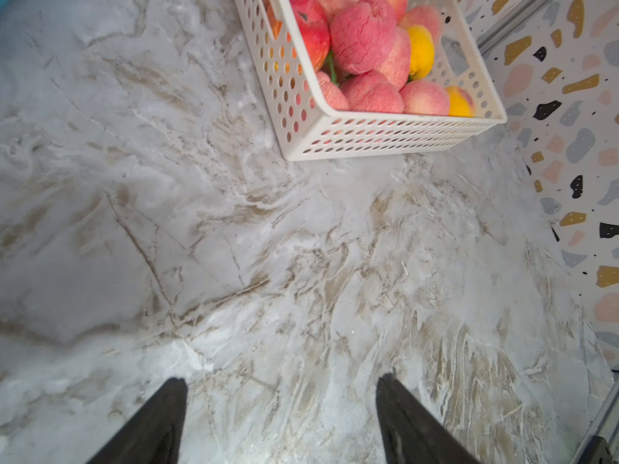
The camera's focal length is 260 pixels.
> Point <477, 33> is how far from the camera? Roughly is fine.
670 millimeters.
> If you measured straight from point <20, 217> to point <347, 72> with a ruler, what would you get? Roughly is fine.
297 millimeters.
> Need depth of point <20, 217> from the camera. Roughly is fine.
145 millimeters.
> Which is closer to where the photo was taken from, point <488, 151> or point <462, 169>?
Point <462, 169>.
> Estimate, in the real 3D scene, the distance from point <462, 169> to point <477, 33>. Roughly is fine.
410 millimeters.
